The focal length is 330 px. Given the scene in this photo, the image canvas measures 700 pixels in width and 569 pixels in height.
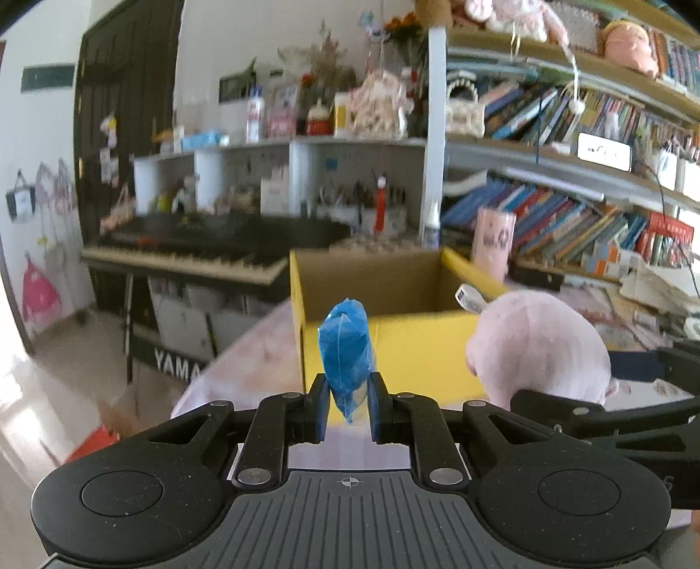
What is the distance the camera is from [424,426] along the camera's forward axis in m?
0.081

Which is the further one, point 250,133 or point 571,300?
point 250,133

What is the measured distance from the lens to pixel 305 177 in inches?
37.71

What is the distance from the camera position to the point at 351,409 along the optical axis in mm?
144

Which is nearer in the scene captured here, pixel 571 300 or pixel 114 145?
pixel 571 300

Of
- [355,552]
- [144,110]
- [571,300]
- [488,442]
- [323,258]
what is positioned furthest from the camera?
[144,110]

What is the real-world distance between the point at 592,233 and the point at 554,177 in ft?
0.637

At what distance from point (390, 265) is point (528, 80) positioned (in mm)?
624

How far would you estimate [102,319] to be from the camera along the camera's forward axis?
182.5 centimetres

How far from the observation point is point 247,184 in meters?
1.157

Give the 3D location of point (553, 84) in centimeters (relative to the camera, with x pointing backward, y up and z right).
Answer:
(-56.4, 54.1, 50.1)

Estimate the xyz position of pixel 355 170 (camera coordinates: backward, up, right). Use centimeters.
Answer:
(-104.1, 44.3, 1.0)

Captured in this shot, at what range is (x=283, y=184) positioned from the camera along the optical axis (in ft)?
3.079

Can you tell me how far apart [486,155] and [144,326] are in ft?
6.571

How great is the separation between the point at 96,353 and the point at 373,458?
1956 millimetres

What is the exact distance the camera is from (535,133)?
2.154 ft

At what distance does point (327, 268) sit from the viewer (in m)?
0.456

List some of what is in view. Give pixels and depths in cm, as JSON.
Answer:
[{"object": "checked desk", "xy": [262, 350], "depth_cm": 42.2}, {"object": "box", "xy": [415, 350], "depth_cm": 28.9}, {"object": "small blue packet", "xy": [346, 350], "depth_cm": 13.8}]
